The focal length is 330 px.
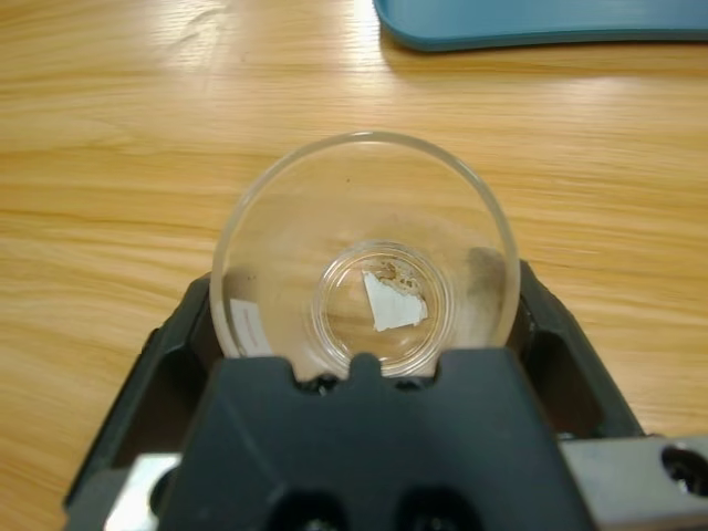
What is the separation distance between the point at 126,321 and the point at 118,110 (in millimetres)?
137

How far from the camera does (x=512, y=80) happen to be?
167mm

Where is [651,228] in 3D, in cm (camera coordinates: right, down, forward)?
(12.9, -2.6, 14.5)

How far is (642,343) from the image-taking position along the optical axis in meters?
0.138

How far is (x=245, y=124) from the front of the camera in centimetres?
19.0

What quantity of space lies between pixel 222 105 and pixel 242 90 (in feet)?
0.049

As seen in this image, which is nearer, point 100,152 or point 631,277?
point 631,277

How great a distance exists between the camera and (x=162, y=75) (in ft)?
0.676

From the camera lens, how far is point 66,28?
232 millimetres

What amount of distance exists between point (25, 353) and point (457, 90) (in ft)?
0.947

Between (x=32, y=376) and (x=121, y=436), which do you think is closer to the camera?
(x=121, y=436)

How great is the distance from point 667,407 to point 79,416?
287 millimetres

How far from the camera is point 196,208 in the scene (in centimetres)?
18.6

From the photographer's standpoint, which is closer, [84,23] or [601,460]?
[601,460]

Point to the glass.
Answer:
(365, 211)

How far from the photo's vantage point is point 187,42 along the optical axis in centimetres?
20.7

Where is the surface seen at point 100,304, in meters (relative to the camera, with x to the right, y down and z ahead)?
(-0.149, 0.010, 0.187)

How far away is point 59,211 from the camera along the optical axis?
0.203 meters
